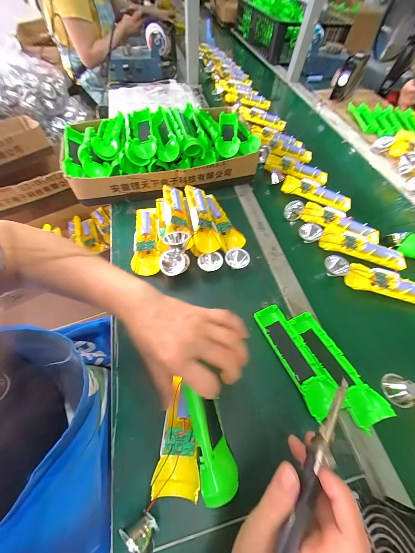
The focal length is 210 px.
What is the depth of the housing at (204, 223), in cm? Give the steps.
Edges: (194, 187), (208, 272)
True size ≈ 17.1 cm
Apparent size = sqrt((208 - 194)^2 + (272 - 187)^2) = 86 px
Distance from the camera = focal length * true size / apparent size = 210 * 17.1 / 86 = 41.8 cm
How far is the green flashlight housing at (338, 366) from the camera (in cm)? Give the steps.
Edges: (304, 312), (378, 423)
True size ≈ 19.3 cm
Apparent size = sqrt((378 - 304)^2 + (423 - 312)^2) = 133 px
Distance from the camera = focal length * true size / apparent size = 210 * 19.3 / 133 = 30.5 cm
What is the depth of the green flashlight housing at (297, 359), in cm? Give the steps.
Edges: (262, 308), (326, 416)
True size ≈ 18.9 cm
Apparent size = sqrt((326 - 262)^2 + (416 - 308)^2) = 126 px
Distance from the camera = focal length * true size / apparent size = 210 * 18.9 / 126 = 31.5 cm
